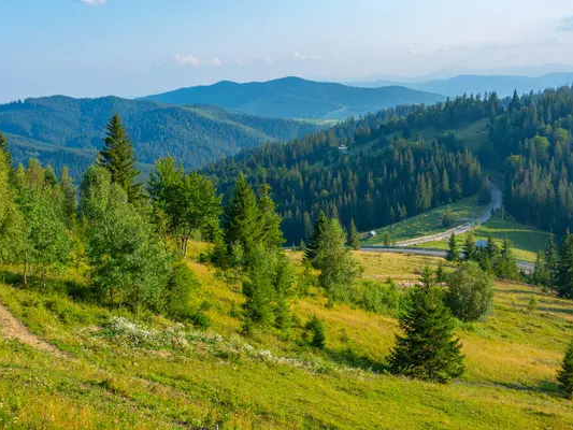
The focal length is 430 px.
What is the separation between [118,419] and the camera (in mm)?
12269

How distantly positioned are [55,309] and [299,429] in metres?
18.6

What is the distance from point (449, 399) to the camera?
28220 millimetres

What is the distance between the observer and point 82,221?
54.9 metres

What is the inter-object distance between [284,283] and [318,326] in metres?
6.45

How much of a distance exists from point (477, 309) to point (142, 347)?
163 feet

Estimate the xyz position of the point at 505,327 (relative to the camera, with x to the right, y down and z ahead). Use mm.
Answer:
(32547, 16690, 63916)

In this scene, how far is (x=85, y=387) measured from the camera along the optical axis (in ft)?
50.7

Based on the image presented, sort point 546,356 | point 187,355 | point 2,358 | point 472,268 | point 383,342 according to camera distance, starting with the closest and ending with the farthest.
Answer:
point 2,358, point 187,355, point 383,342, point 546,356, point 472,268

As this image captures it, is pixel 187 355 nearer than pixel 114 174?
Yes

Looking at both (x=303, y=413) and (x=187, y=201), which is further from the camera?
(x=187, y=201)

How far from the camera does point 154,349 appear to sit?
2481cm

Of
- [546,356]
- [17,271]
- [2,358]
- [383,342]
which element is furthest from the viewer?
[546,356]

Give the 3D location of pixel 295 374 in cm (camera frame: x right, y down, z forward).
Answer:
(52, 979, 2627)

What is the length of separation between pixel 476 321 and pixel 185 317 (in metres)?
44.5

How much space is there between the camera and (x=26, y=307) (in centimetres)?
2617

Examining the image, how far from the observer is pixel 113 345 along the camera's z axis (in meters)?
24.1

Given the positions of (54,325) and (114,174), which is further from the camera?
(114,174)

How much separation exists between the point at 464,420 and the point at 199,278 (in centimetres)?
2744

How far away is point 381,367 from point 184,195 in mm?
27141

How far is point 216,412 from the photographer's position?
15945 millimetres

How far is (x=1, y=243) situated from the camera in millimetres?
27306

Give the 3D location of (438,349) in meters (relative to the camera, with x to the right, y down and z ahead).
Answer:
(12.30, 10.96, 34.89)
